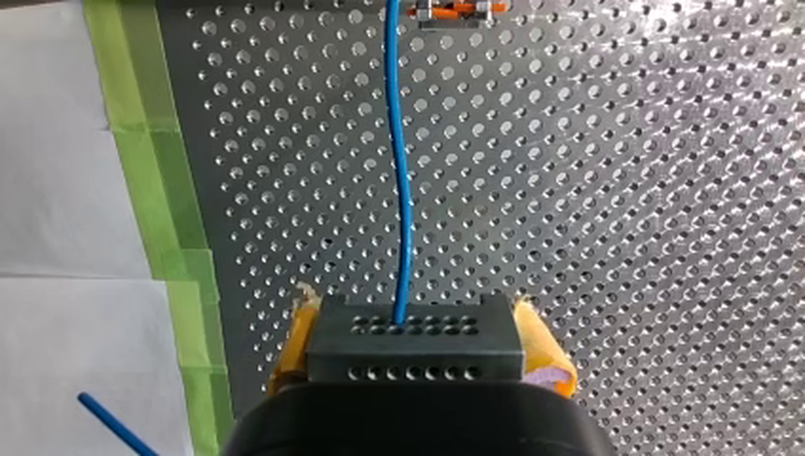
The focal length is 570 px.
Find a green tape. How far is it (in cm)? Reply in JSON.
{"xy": [122, 19], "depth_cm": 38.8}
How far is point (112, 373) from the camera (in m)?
0.501
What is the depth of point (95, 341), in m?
0.488
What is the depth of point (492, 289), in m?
0.457
